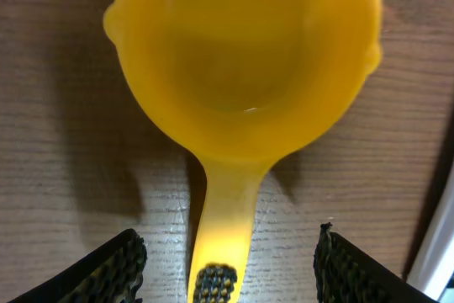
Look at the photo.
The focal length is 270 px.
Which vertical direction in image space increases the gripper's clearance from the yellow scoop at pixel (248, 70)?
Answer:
down
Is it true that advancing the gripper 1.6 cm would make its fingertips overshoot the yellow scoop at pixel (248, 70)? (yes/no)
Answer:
no
